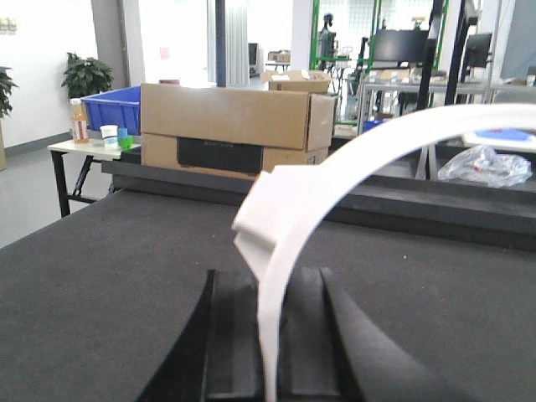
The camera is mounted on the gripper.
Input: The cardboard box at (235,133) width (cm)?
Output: About 21 centimeters.
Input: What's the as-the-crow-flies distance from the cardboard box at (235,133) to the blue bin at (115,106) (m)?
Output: Approximately 0.94 meters.
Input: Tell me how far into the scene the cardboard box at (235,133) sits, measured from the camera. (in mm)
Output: I'd say 1009 millimeters.
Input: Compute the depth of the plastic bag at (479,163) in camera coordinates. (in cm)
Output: Close to 145 centimeters.
